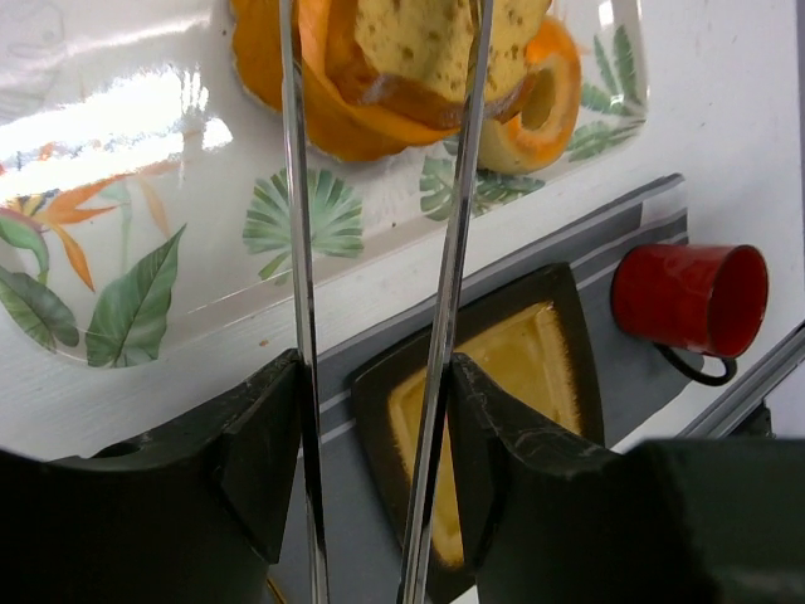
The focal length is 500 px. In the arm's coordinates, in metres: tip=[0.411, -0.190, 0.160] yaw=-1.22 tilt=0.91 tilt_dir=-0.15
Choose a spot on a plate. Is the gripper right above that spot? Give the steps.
Plate: pixel (146, 239)
Where the gripper would land: (249, 311)
Error right in the picture ≈ -0.049 m
Error up in the picture ≈ 0.038 m
Picture right, in the arm's axes = (cos(yaw), sin(yaw)) = (cos(-1.22), sin(-1.22)) = (0.344, -0.939)
Picture up, in the arm's axes = (-sin(yaw), cos(yaw)) = (0.939, 0.344)
Move = error right × picture right + error up × picture up = -0.049 × (0.344, -0.939) + 0.038 × (0.939, 0.344) = (0.019, 0.059) m
New position = tip + move = (0.411, -0.190) + (0.019, 0.059) = (0.430, -0.131) m
Distance to move = √(0.019² + 0.059²) = 0.062 m
Lined up (within 0.02 m)? 0.062 ≥ 0.02, so no
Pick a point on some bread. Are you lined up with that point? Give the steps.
Bread: pixel (398, 53)
Where the gripper would land: (249, 311)
Error right in the picture ≈ 0.025 m
Error up in the picture ≈ 0.103 m
Picture right, in the arm's axes = (cos(yaw), sin(yaw)) = (cos(-1.22), sin(-1.22)) = (0.344, -0.939)
Picture up, in the arm's axes = (-sin(yaw), cos(yaw)) = (0.939, 0.344)
Move = error right × picture right + error up × picture up = 0.025 × (0.344, -0.939) + 0.103 × (0.939, 0.344) = (0.105, 0.012) m
New position = tip + move = (0.411, -0.190) + (0.105, 0.012) = (0.516, -0.178) m
Distance to move = √(0.105² + 0.012²) = 0.106 m
Lined up (within 0.02 m)? 0.106 ≥ 0.02, so no
